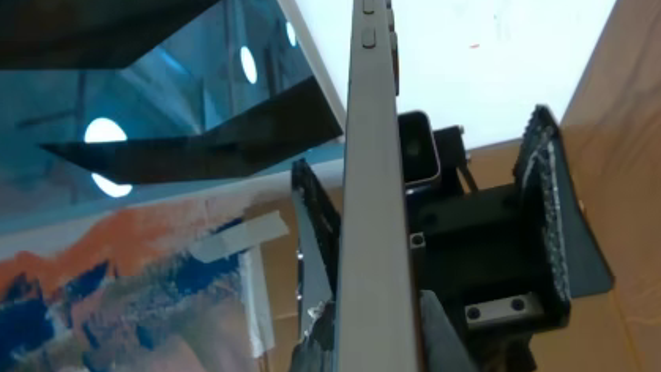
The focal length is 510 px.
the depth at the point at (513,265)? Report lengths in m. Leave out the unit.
0.226

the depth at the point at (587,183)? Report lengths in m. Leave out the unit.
0.819

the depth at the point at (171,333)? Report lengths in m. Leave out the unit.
0.961

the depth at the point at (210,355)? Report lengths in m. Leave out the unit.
0.934

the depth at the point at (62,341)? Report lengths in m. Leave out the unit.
0.998

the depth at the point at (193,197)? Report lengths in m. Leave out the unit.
1.034

